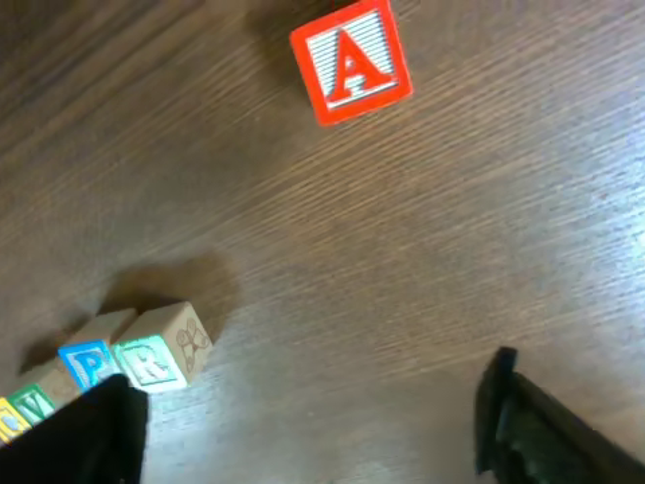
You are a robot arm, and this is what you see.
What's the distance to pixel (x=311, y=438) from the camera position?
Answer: 239 mm
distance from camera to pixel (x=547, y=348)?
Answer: 194 mm
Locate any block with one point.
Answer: (x=352, y=61)
